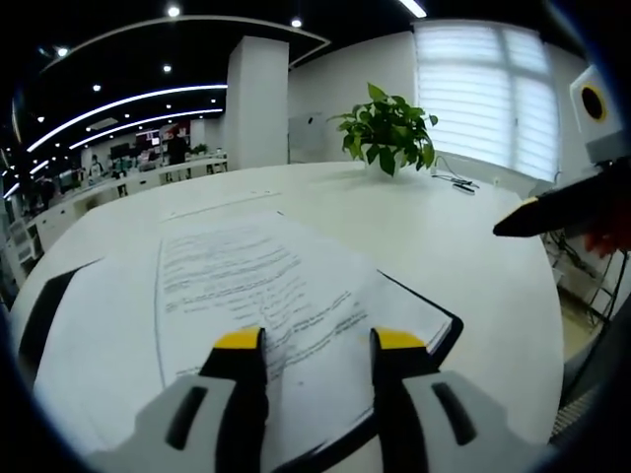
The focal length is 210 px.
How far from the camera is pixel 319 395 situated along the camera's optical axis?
0.080m

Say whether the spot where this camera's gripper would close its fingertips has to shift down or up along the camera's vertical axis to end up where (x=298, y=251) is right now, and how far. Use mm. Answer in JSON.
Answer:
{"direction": "up", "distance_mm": 43}

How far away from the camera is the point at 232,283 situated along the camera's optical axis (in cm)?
16.1

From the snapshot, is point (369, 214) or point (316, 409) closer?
point (316, 409)

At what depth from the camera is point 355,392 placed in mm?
81

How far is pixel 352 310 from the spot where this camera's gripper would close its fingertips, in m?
0.030

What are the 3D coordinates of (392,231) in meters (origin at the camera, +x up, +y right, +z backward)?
(0.008, 0.110, -0.290)

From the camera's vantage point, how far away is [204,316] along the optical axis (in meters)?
0.124

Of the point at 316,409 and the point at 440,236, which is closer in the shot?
the point at 316,409

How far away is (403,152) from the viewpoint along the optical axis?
0.690 meters

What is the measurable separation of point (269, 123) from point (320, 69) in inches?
59.79

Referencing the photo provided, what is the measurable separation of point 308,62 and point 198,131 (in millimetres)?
4389

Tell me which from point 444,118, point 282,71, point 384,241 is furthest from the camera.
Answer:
point 282,71

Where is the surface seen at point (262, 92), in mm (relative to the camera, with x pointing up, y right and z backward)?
(1932, -740, -2218)

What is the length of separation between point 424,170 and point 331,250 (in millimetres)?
1218

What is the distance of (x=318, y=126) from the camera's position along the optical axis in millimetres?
2877

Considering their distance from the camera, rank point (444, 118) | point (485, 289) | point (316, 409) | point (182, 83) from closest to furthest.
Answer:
point (316, 409), point (485, 289), point (444, 118), point (182, 83)

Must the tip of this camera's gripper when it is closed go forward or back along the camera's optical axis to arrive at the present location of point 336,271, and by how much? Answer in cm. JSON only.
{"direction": "forward", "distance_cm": 6.4}

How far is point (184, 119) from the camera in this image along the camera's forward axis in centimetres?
477.4

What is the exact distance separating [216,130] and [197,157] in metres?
2.380

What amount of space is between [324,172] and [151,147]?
4850mm

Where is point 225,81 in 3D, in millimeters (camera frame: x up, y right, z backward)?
(3678, -2198, -3524)

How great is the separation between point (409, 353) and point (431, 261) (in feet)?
0.561

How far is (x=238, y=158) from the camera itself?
8.010 feet

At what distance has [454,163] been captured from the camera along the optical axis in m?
1.738

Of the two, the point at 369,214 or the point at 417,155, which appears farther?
the point at 417,155

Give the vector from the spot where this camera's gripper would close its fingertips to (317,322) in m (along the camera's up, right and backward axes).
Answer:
(0.003, -0.004, -0.011)
